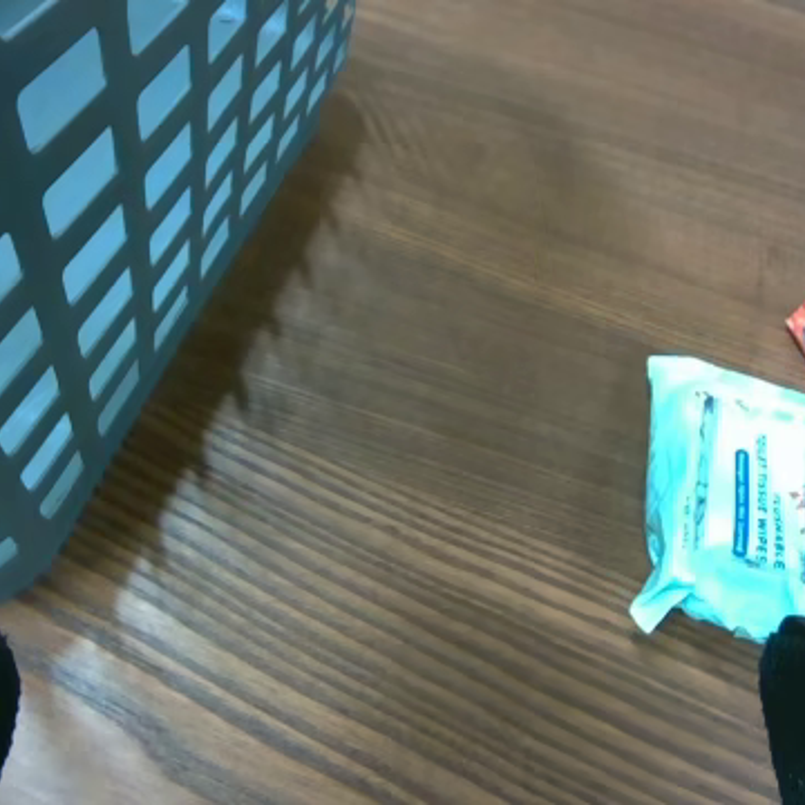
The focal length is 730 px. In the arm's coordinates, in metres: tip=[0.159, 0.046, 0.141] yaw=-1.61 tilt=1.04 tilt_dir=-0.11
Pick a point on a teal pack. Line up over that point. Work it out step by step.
Teal pack: pixel (745, 437)
Where the gripper would land: (326, 784)
Gap right in the picture ≈ 0.151 m
Gap up in the picture ≈ 0.119 m
Picture right, in the arm's axes = (cos(yaw), sin(yaw)) = (cos(-1.61), sin(-1.61)) = (-0.039, -0.999)
Picture up, in the arm's axes = (-sin(yaw), cos(yaw)) = (0.999, -0.039)
Move = gap right × picture right + gap up × picture up = 0.151 × (-0.039, -0.999) + 0.119 × (0.999, -0.039) = (0.113, -0.155) m
Goal = tip + move = (0.159, 0.046) + (0.113, -0.155) = (0.272, -0.109) m
Length of the move = √(0.113² + (-0.155)²) = 0.192 m
Lined up already (within 0.02 m)? 0.192 ≥ 0.02, so no
